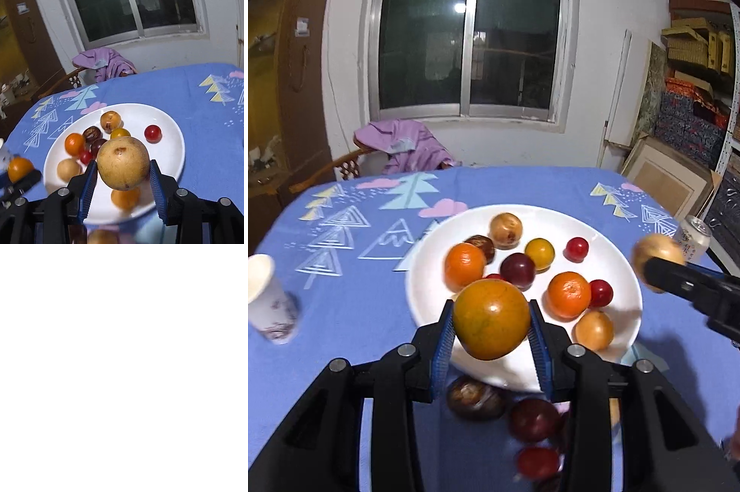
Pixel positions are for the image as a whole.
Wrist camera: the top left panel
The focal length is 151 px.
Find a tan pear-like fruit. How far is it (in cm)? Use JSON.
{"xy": [122, 163], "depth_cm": 10.4}
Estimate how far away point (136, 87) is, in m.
0.437
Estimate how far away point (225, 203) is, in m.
0.060
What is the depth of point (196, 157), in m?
0.230
